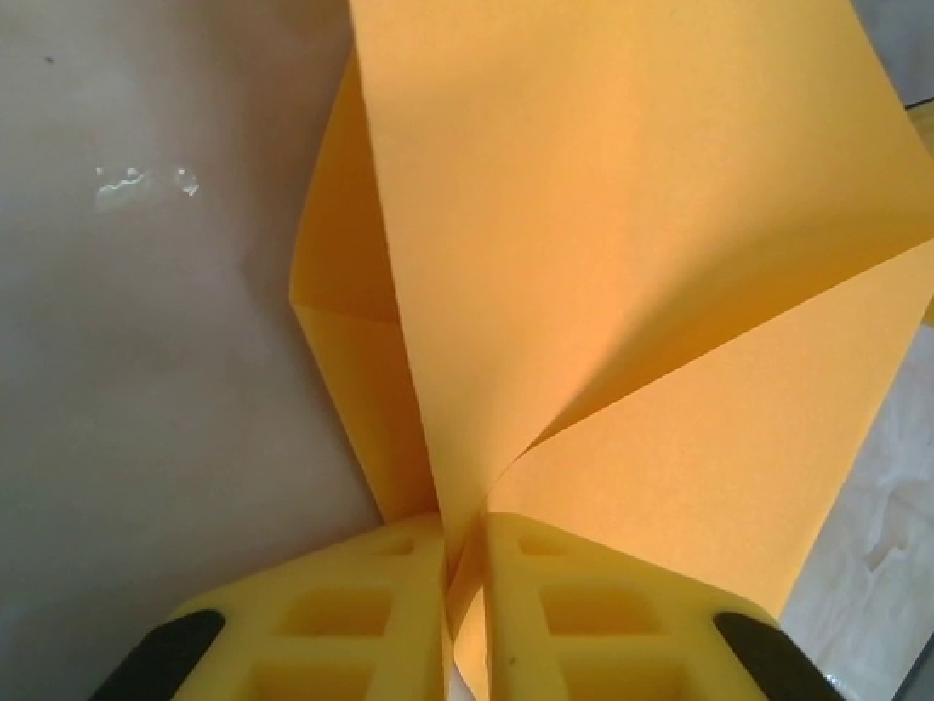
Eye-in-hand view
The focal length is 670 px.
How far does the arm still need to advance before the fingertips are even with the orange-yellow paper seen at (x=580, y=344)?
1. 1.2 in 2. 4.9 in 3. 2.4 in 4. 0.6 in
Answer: 4. 0.6 in
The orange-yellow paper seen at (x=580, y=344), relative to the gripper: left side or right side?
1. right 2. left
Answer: 1. right
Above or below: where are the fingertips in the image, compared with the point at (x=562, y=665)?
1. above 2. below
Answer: 1. above
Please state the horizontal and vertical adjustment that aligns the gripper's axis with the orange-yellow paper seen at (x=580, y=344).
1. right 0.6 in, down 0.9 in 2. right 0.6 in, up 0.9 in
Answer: 2. right 0.6 in, up 0.9 in
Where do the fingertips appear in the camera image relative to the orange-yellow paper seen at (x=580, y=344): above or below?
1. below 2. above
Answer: 1. below
